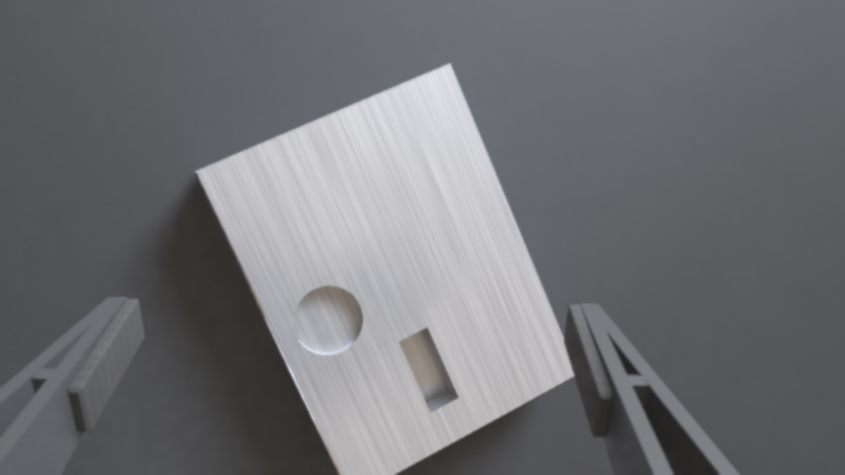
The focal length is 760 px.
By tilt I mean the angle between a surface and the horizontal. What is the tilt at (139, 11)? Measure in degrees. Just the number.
0
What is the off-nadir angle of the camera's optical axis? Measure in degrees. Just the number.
15
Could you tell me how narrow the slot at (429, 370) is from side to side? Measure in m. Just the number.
0.01
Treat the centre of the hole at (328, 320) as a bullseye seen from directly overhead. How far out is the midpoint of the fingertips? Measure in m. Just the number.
0.01
